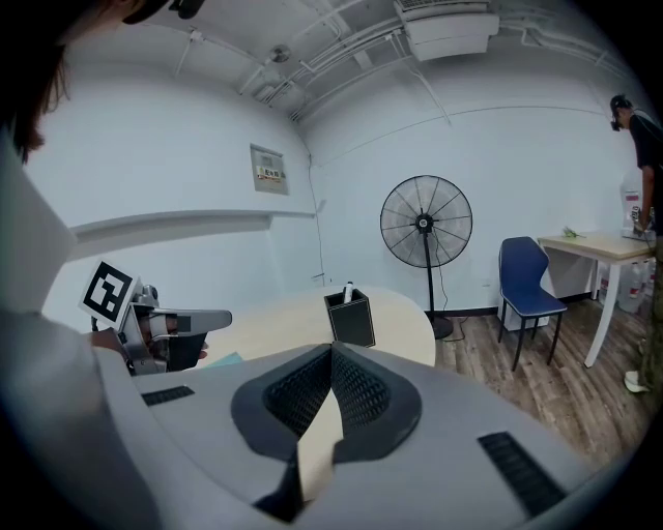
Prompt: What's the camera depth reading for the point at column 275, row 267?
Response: Estimated at 155.9 cm.

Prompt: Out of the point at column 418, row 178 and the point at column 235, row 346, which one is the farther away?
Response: The point at column 418, row 178 is the more distant one.

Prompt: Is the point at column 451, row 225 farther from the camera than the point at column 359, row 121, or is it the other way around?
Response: The point at column 359, row 121, by depth.

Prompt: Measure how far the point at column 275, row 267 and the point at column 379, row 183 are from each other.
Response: That's roughly 144.2 cm.

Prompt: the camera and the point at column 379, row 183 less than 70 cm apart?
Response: Nope

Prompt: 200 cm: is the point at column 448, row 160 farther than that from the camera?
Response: Nope

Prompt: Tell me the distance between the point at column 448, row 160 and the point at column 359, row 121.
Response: I get 112.4 cm.

